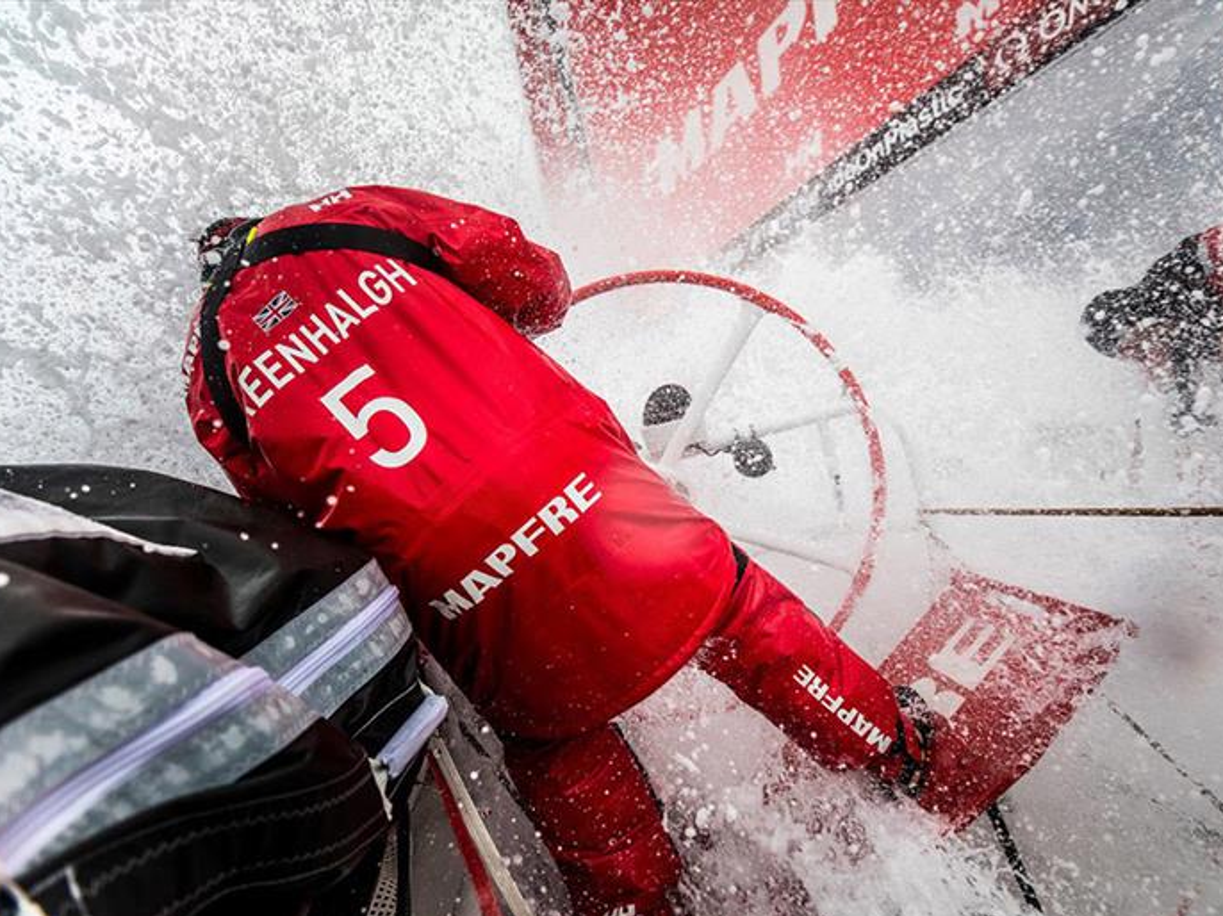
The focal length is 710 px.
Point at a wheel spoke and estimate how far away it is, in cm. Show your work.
Pixel: (710, 385)
Endpoints: (664, 466), (756, 307)
Apparent span = √((756 − 664)² + (466 − 307)²) = 184 px
Physical span ≈ 41.8 cm
Depth = focal length × physical span / apparent span = 710 × 41.8 / 184 = 161.3 cm
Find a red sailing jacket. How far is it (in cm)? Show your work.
Pixel: (464, 460)
Endpoints: (261, 225), (656, 685)
Apparent span = √((656 − 261)² + (685 − 225)²) = 606 px
Physical span ≈ 83.2 cm
Depth = focal length × physical span / apparent span = 710 × 83.2 / 606 = 97.5 cm
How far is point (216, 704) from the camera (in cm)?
59.5
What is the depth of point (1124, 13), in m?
1.60
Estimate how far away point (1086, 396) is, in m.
1.83
